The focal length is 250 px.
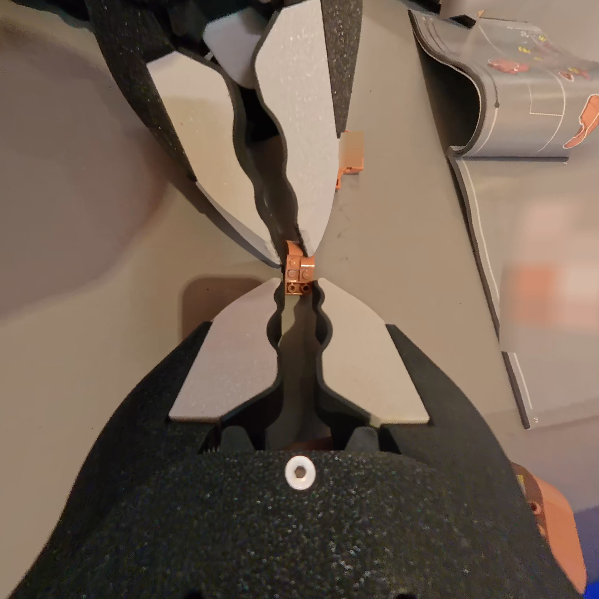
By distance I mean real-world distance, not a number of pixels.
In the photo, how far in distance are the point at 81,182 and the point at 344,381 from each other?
185 millimetres

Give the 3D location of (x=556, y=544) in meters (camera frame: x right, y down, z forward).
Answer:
(0.106, 0.101, 0.104)

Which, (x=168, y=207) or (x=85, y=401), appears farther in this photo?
(x=168, y=207)

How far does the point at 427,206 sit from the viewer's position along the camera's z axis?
17.8 centimetres

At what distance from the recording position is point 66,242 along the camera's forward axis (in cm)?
13.9

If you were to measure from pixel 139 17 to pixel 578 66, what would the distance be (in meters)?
0.287

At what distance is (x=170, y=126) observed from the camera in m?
0.102

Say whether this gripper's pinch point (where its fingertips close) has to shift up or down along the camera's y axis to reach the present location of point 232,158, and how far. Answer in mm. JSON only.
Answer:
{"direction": "up", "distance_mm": 50}

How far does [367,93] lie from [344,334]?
204 mm

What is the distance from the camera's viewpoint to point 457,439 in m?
0.060

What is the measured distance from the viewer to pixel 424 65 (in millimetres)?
210

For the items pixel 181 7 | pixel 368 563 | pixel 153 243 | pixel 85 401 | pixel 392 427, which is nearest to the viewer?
pixel 368 563

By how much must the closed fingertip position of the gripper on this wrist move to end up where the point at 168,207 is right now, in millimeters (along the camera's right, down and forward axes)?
(-79, -46, 8)

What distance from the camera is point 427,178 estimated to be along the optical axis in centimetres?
18.4

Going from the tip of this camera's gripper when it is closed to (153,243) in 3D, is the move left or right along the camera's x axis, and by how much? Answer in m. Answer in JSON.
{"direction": "left", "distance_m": 0.084}

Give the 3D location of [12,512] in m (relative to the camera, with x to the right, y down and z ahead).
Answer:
(-0.126, 0.093, 0.110)

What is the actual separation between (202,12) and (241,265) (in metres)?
0.103

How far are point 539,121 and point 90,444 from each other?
31.8 cm

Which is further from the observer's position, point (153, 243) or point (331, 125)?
point (153, 243)

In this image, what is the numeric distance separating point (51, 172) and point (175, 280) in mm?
98

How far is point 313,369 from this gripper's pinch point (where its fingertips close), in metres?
0.050

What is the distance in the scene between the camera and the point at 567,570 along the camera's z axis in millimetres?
100

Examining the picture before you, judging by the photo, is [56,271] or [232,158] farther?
[56,271]

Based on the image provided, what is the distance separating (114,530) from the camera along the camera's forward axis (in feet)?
0.137

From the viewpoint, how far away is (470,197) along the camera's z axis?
0.575ft

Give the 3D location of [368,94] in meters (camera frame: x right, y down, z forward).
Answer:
(0.054, -0.158, 0.195)

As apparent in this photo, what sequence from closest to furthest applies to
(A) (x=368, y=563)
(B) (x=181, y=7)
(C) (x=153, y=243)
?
(A) (x=368, y=563) → (B) (x=181, y=7) → (C) (x=153, y=243)
